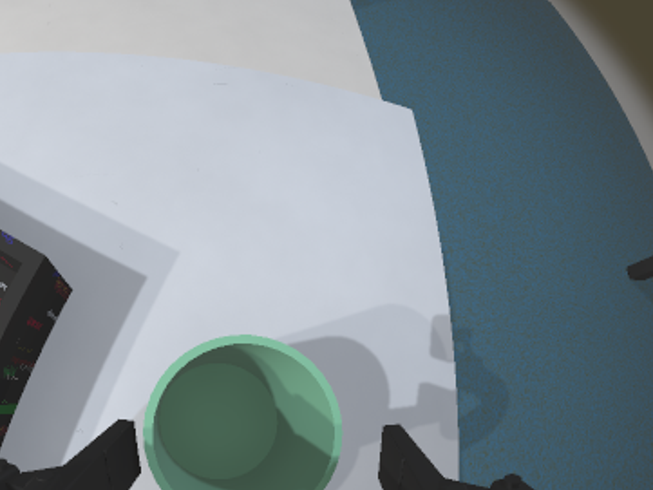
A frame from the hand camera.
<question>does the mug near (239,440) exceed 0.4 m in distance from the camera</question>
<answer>no</answer>
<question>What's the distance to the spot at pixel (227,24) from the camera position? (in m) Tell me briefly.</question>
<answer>From the viewpoint of this photo, the spot at pixel (227,24) is 0.291 m away.</answer>
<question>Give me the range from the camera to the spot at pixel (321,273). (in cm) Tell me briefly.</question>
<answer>Along the camera's viewing axis, the spot at pixel (321,273) is 23.1 cm out.</answer>
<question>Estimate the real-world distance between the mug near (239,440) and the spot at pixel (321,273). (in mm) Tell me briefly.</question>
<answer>The estimated distance from the spot at pixel (321,273) to the mug near (239,440) is 107 mm.</answer>
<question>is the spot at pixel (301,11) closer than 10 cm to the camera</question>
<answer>no</answer>
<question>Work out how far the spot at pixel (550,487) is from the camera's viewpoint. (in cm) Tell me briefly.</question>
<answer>The depth of the spot at pixel (550,487) is 112.1 cm.</answer>
